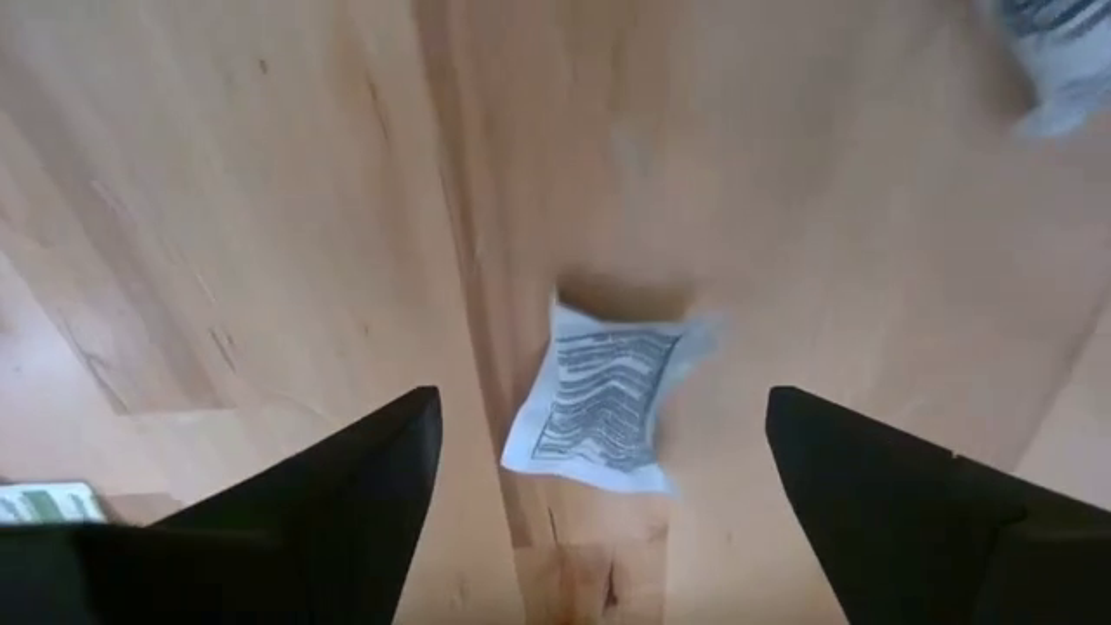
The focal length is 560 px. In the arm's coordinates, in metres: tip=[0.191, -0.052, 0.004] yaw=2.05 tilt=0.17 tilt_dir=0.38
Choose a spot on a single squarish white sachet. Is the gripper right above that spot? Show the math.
Single squarish white sachet: pixel (598, 398)
Spot straight below the gripper: (607, 366)
Error right in the picture ~ -0.001 m
Error up in the picture ~ -0.009 m
Picture right, in the arm's axes = (cos(yaw), sin(yaw)) = (cos(2.05), sin(2.05)) = (-0.461, 0.887)
Picture up, in the arm's axes = (-sin(yaw), cos(yaw)) = (-0.887, -0.461)
Move = error right * picture right + error up * picture up = -0.001 * (-0.461, 0.887) + (-0.009) * (-0.887, -0.461) = (0.008, 0.003) m
New position = tip + move = (0.191, -0.052) + (0.008, 0.003) = (0.199, -0.049) m
Length of the move = sqrt(0.008**2 + 0.003**2) = 0.009 m
Lined up (within 0.02 m)? 0.009 < 0.02, so yes
